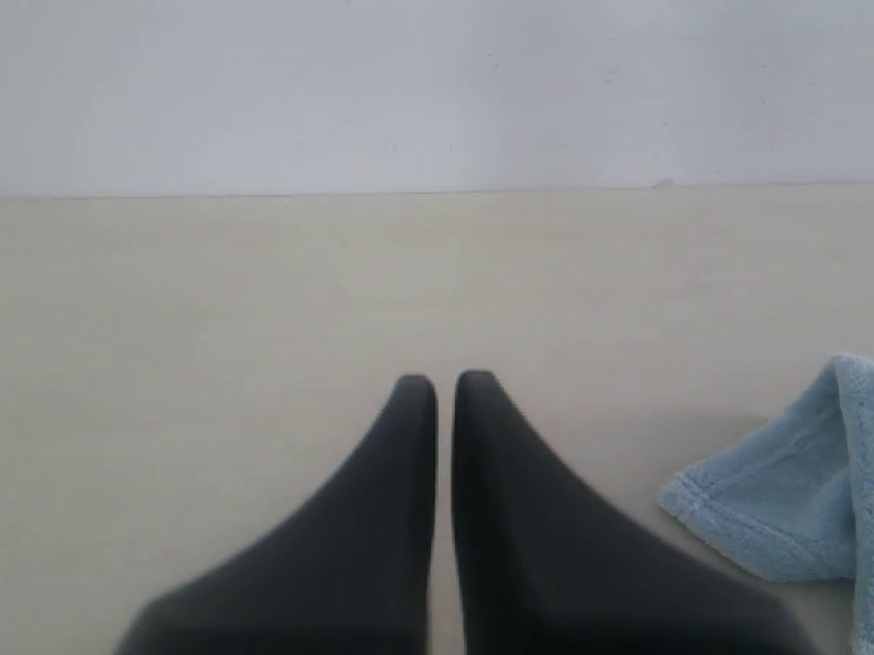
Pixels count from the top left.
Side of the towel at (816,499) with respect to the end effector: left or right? right
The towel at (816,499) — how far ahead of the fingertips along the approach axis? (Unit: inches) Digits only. 8.1
